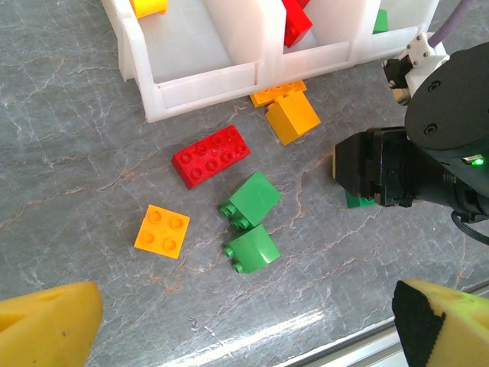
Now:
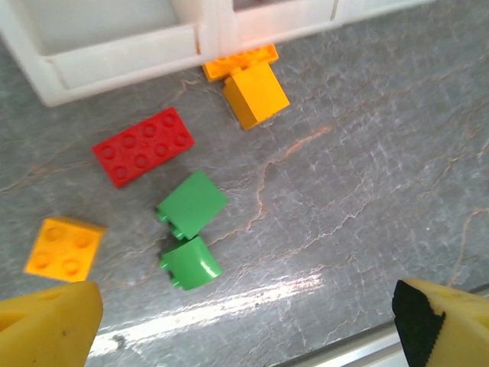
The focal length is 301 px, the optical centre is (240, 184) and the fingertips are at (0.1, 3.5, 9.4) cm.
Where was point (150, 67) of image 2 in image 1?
[221, 94]
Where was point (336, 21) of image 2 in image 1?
[350, 61]
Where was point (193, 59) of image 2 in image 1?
[250, 88]
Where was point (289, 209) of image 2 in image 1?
[322, 210]
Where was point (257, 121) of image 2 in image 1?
[299, 135]
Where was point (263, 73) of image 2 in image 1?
[299, 99]
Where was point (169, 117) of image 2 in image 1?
[231, 131]
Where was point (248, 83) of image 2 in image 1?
[289, 106]
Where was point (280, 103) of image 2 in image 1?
[313, 122]
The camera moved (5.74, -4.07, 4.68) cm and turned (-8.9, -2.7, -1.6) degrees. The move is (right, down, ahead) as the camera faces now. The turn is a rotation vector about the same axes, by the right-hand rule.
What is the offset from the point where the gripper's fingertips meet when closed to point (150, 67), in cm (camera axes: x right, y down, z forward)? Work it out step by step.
In image 1: (221, 94)
Lens distortion: small
Without the rotation = (221, 94) rotated by (8.9, 2.7, 1.6) degrees = (238, 40)
Disparity in x = 238 - 150 = 88 px
Pixels from centre = 238 - 240 = -2 px
Depth = (focal length * move right - pixels from centre * move ahead) / disparity = (301 * 5.74 - (-2) * 4.68) / 88 = (1727.74 - (-9.36)) / 88 = 1737.1 / 88 = 19.7 cm
Right of the camera = (x - centre x) * depth / focal length = (150 - 240) * 19.7 / 301 = -5.9 cm
Down from the camera = (y - centre y) * depth / focal length = (67 - 184) * 19.7 / 301 = -7.7 cm
Offset = (right, down, depth) - fingertips = (-5.9, -7.7, 19.7) - (0.1, 3.5, 9.4) = (-6.0, -11.2, 10.3) cm
Between the fingers? no
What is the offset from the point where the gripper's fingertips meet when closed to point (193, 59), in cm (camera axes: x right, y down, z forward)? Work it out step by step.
In image 1: (250, 88)
Lens distortion: small
Without the rotation = (250, 88) rotated by (8.9, 2.7, 1.6) degrees = (269, 34)
Disparity in x = 269 - 193 = 76 px
Pixels from centre = 269 - 240 = 29 px
Depth = (focal length * move right - pixels from centre * move ahead) / disparity = (301 * 5.74 - 29 * 4.68) / 76 = (1727.74 - 135.72) / 76 = 1592.02 / 76 = 20.9 cm
Right of the camera = (x - centre x) * depth / focal length = (193 - 240) * 20.9 / 301 = -3.3 cm
Down from the camera = (y - centre y) * depth / focal length = (59 - 184) * 20.9 / 301 = -8.7 cm
Offset = (right, down, depth) - fingertips = (-3.3, -8.7, 20.9) - (0.1, 3.5, 9.4) = (-3.4, -12.2, 11.5) cm
Between the fingers? no
